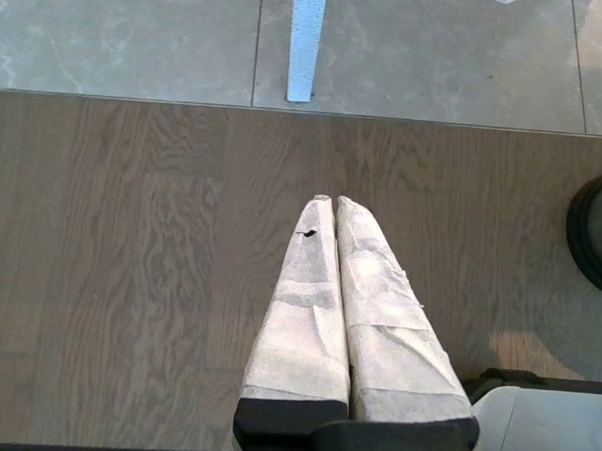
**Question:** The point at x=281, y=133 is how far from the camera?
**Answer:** ~78.2 cm.

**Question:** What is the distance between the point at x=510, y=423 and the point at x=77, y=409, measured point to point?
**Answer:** ~59.2 cm.

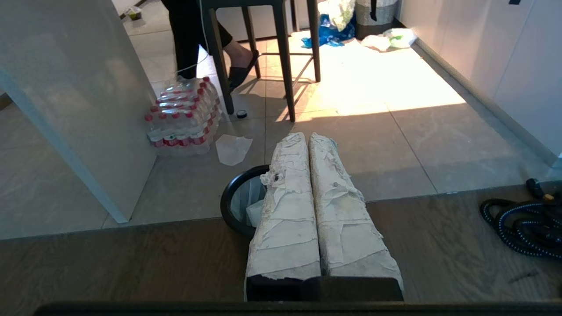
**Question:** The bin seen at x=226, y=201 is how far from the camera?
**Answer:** ~64.7 cm.

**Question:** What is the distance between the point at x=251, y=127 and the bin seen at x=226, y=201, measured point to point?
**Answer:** ~80.2 cm.

